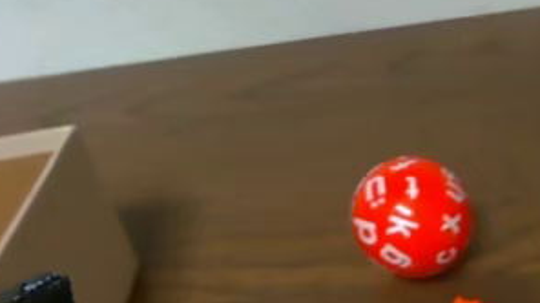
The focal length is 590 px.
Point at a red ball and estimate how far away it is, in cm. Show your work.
Pixel: (411, 203)
Edge pixels: (412, 157), (412, 276)
Size in the image = 276 - 157 = 119 px
Real size: about 5.9 cm
Distance from the camera = focal length * real size / size in the image = 590 * 5.9 / 119 = 29.3 cm
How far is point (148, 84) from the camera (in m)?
0.586
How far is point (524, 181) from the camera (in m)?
0.372
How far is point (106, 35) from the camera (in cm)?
62.5
